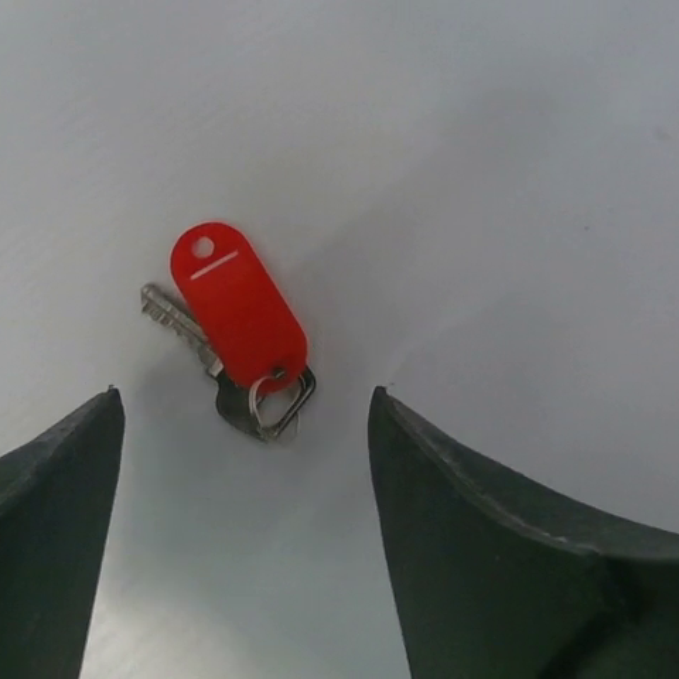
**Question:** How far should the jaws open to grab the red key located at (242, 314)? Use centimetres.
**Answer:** 2.1 centimetres

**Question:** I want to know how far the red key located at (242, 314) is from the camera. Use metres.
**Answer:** 0.155 metres

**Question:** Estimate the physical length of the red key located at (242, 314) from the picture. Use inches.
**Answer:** 1.9 inches

